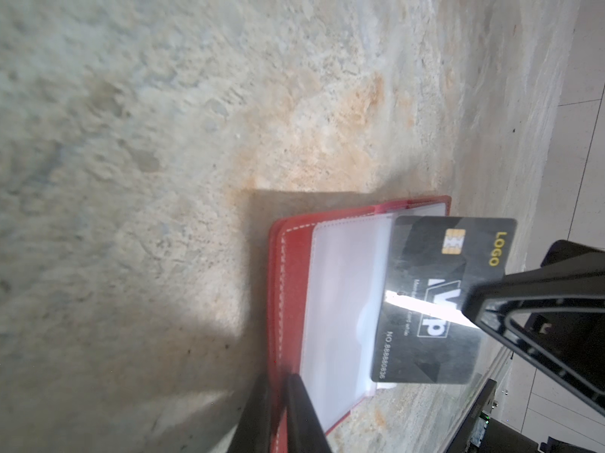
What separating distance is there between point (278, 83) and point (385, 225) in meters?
0.078

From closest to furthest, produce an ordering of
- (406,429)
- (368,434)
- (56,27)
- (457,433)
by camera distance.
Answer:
(56,27)
(368,434)
(406,429)
(457,433)

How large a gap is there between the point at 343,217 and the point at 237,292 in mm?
51

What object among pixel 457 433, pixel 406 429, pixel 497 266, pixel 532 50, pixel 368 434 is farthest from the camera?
pixel 457 433

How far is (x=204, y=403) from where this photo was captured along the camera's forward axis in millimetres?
74

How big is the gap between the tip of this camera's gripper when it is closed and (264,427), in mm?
27

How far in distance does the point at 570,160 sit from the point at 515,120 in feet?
1.181

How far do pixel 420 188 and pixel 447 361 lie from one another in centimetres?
9.1

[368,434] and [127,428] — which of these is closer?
[127,428]

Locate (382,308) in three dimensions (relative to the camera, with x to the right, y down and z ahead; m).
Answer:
(0.040, 0.040, 0.132)

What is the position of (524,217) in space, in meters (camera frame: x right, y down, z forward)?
(0.357, -0.012, 0.450)

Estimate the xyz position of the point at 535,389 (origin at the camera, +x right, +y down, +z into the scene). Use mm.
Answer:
(540, 357, 630)

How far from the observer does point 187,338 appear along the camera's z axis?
68mm

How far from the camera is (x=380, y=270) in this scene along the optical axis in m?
0.129

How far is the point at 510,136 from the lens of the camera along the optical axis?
0.292 meters

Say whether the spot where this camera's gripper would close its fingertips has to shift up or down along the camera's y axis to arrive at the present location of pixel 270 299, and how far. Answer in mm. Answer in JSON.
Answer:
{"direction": "up", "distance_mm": 32}

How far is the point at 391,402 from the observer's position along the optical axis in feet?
0.584

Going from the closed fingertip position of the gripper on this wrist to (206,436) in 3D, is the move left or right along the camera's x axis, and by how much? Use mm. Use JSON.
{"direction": "left", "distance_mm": 21}

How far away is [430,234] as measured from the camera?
0.129 metres

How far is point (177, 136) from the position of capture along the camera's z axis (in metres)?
0.060

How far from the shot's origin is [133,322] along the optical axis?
5.8 cm

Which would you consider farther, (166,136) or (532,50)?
(532,50)

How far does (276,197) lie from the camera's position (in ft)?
0.275

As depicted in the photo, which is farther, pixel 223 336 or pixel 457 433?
pixel 457 433

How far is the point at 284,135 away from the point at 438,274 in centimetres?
10.0

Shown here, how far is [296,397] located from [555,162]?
2.253ft

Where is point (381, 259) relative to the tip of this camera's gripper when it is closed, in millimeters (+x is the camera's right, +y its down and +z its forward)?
(48, -40, 37)
